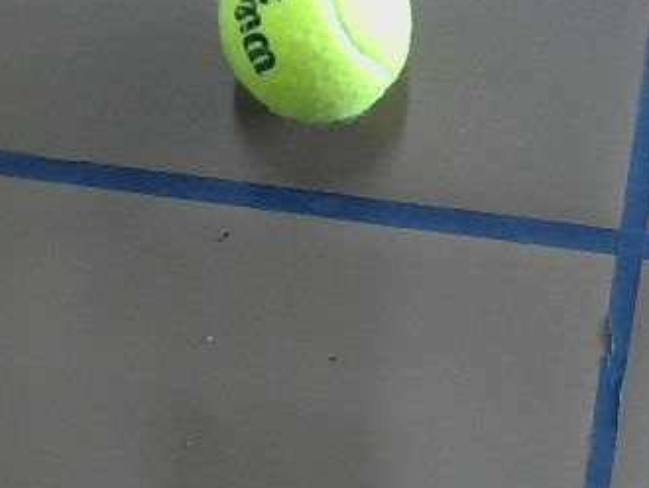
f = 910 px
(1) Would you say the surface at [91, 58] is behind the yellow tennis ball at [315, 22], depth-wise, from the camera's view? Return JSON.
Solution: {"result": true}
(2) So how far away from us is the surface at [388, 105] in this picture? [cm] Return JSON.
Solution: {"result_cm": 36.0}
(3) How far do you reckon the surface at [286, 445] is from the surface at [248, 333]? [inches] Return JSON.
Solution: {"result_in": 1.9}
